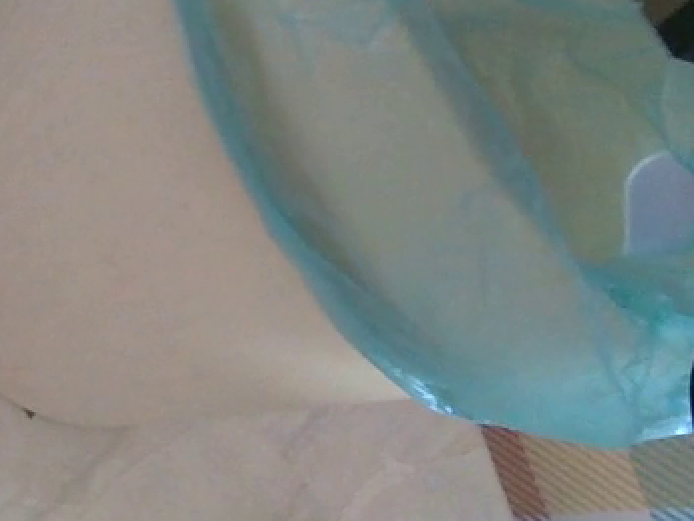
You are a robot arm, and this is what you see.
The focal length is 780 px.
Query: How much distance separates the camera from the bag seen at (476,189), in millimeters?
Result: 158mm
Query: Please tell me the depth of the surface at (315,12) as seen from the camera. Give it in millimeters.
Result: 151mm
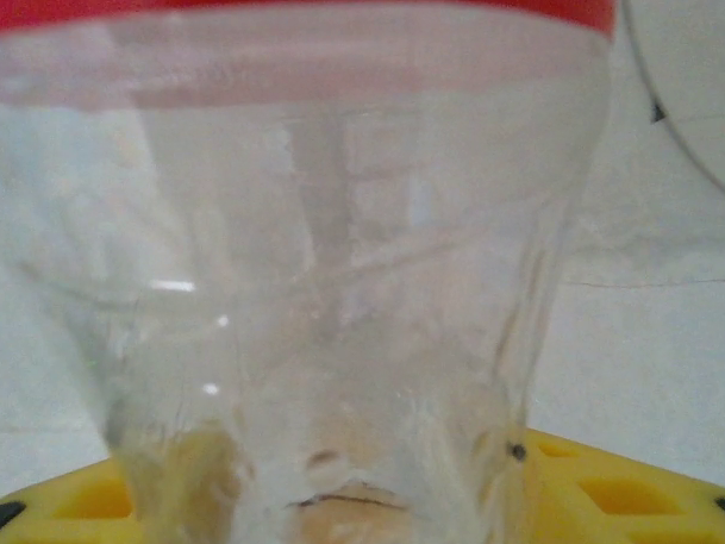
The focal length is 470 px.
Query: How much distance separates the camera from the surface at (51,514), in millimeters?
Result: 61mm
Query: Please tell me the depth of the surface at (687,499) as seen from the camera. Give it in millimeters.
Result: 63mm
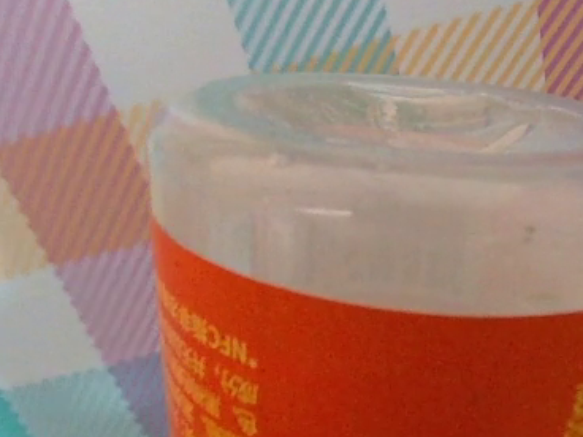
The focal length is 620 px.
Query: How much distance separates the camera from the orange-labelled bottle seen at (406,409), in millimeters?
Result: 49mm
Query: Please tell me the depth of the surface at (49,342) as seen from the camera. Give it in millimeters.
Result: 477mm
